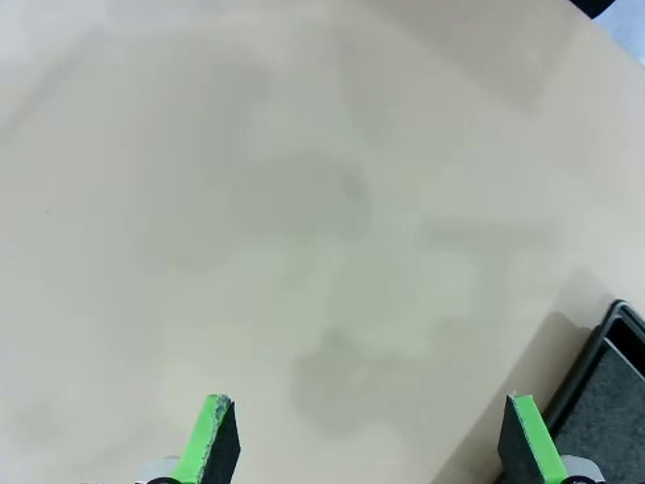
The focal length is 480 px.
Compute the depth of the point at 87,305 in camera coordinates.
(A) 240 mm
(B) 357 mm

A

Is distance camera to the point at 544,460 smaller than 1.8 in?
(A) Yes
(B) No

B

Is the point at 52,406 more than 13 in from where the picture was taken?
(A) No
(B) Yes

A

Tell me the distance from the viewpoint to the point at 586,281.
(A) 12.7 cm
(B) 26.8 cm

B

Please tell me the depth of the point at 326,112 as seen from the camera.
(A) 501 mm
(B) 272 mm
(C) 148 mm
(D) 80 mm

B

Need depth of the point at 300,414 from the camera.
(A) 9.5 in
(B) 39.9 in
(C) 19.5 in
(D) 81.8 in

A

